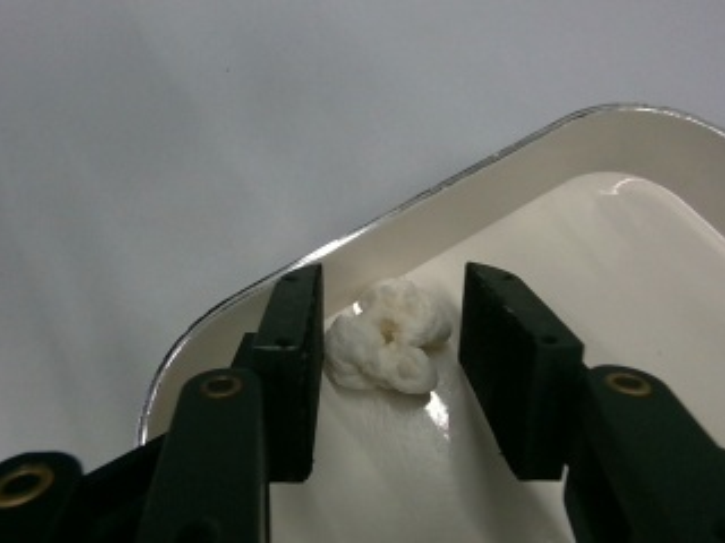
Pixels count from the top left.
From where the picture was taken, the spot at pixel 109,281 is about 125 millimetres away.
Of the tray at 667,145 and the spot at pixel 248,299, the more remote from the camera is the tray at 667,145.
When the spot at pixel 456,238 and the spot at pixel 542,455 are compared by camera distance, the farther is the spot at pixel 456,238.
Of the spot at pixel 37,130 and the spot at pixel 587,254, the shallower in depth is the spot at pixel 587,254.
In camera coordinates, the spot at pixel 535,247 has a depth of 124 millimetres.
